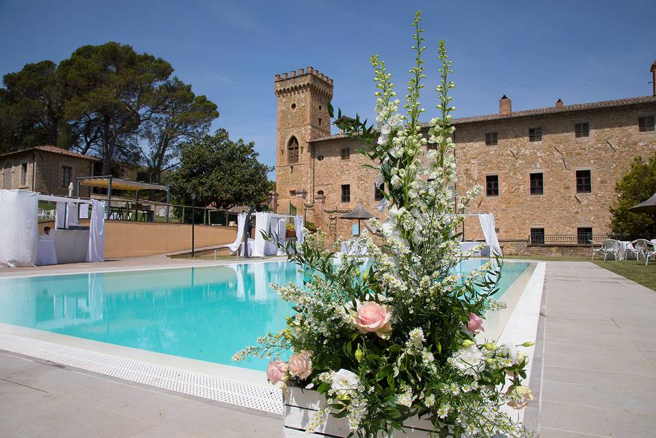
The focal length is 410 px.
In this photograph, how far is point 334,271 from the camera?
1361 mm

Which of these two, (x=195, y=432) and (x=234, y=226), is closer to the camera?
(x=195, y=432)

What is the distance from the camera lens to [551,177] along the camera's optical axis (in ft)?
72.5

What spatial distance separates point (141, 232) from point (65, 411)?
49.3 ft

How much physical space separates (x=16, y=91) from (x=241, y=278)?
90.7 ft

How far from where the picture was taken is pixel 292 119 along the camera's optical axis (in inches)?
1210

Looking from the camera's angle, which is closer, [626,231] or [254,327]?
[254,327]

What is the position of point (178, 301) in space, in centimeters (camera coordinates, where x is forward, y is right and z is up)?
(715, -257, -142)

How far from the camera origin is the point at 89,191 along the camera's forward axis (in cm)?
2722

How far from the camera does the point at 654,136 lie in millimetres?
20125

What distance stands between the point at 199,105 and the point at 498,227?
22.9 metres

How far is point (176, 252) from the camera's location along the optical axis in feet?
57.4

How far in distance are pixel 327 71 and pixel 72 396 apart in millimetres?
32063

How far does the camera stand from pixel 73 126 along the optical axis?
28438mm

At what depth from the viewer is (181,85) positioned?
30.7 m

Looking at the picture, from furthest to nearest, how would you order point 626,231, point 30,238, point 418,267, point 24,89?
1. point 24,89
2. point 626,231
3. point 30,238
4. point 418,267

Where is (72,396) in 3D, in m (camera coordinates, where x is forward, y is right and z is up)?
(2.28, -1.40, -0.97)

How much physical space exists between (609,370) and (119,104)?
29995mm

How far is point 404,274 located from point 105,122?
31759mm

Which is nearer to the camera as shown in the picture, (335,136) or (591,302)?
(591,302)

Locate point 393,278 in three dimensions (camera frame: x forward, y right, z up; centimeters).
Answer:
(112, 18, -16)

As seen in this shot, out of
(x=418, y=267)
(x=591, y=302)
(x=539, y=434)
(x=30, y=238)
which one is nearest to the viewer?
(x=418, y=267)

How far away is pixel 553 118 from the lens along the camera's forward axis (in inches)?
870
